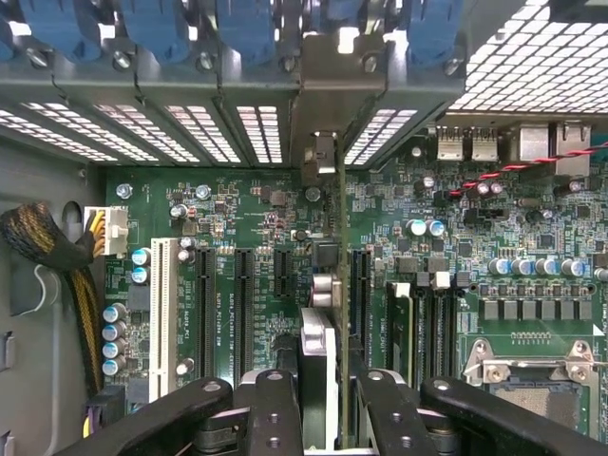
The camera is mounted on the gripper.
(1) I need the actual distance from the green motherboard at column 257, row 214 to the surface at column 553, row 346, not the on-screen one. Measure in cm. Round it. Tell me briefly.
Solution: Looks like 18cm.
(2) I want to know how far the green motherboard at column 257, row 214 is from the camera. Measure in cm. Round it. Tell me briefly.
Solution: Roughly 20cm.
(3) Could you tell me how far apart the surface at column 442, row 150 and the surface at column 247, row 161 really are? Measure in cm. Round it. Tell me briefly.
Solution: ~10cm
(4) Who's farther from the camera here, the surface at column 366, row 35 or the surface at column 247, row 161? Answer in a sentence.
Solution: The surface at column 247, row 161 is further.
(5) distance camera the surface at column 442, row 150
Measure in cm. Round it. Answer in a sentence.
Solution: I'd say 19cm.
